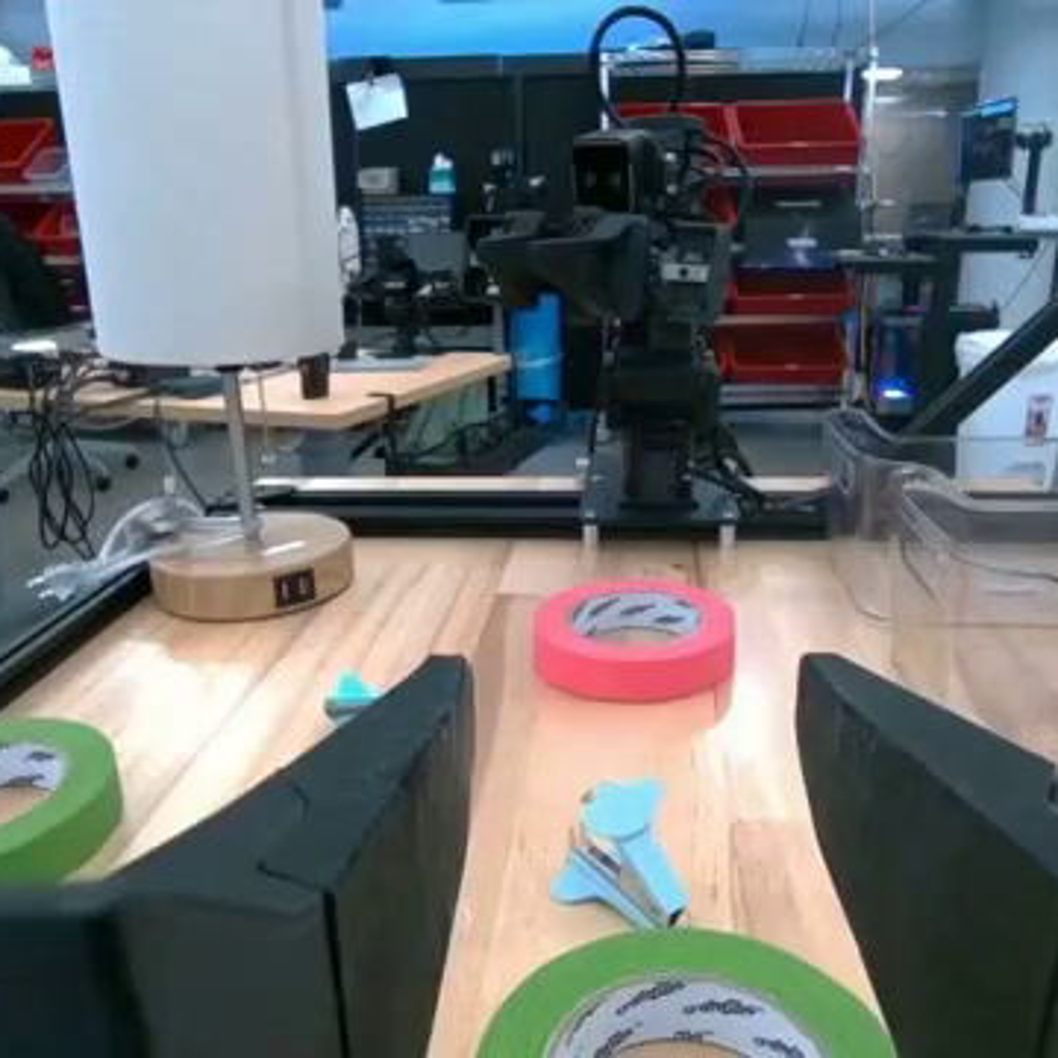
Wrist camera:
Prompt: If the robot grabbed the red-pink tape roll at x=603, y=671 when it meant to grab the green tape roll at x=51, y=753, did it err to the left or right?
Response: right

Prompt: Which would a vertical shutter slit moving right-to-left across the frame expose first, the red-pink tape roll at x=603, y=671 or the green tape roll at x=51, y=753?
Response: the red-pink tape roll

